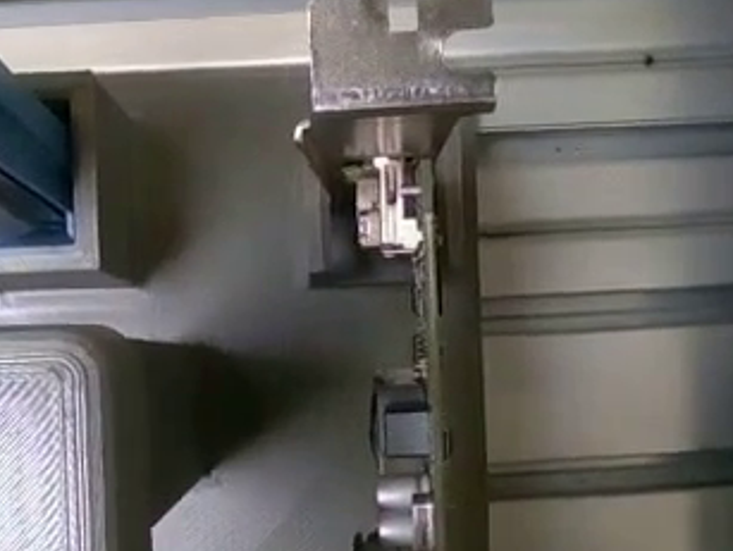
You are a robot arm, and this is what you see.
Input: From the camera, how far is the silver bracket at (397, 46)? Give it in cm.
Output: ~9.9 centimeters
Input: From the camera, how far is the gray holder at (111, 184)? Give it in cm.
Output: ~19.0 centimeters
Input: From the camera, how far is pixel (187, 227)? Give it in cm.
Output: ~21.6 centimeters
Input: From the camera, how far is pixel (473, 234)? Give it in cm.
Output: ~22.4 centimeters
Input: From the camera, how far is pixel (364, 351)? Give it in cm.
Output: ~21.7 centimeters
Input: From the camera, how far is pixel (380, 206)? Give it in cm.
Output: ~14.6 centimeters
